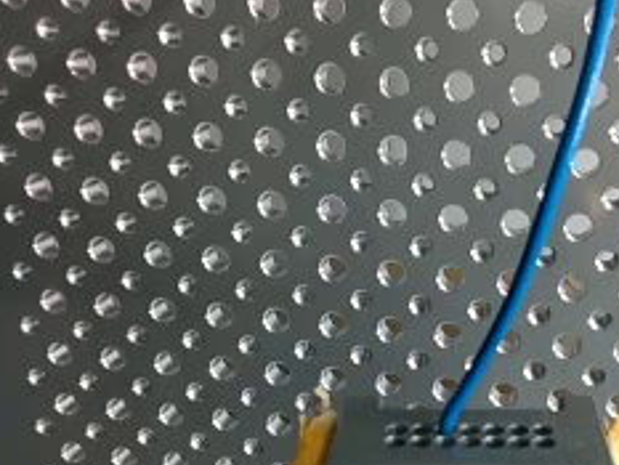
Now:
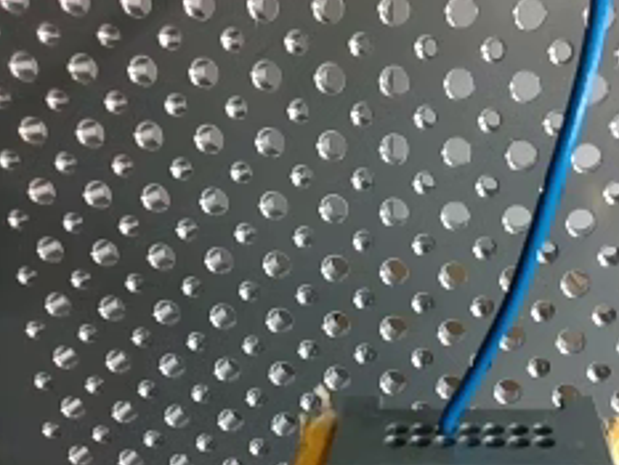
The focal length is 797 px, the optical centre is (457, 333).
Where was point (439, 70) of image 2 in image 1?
[440, 72]
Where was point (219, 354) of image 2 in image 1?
[214, 353]
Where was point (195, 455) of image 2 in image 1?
[188, 453]
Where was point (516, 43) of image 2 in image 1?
[517, 47]
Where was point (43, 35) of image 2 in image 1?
[42, 30]
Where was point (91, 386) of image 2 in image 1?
[85, 383]
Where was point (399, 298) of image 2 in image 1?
[396, 300]
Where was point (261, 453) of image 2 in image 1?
[255, 452]
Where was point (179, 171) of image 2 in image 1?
[177, 169]
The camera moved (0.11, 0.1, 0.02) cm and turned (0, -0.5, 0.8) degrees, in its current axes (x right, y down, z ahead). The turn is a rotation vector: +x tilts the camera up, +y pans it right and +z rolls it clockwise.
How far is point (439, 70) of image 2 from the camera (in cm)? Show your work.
Match in image 1: (440, 72)
Lens distortion: small
Without the rotation = (440, 72) rotated by (0, 0.5, -0.8) degrees = (443, 72)
Disparity in x = 443 - 439 = 4 px, too small to triangulate
Depth: about 24.1 cm
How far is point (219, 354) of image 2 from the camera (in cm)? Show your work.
Match in image 1: (214, 353)
Lens distortion: small
Without the rotation = (214, 353) rotated by (0, 0.5, -0.8) degrees = (222, 356)
Disparity in x = 222 - 219 = 3 px, too small to triangulate
Depth: about 28.2 cm
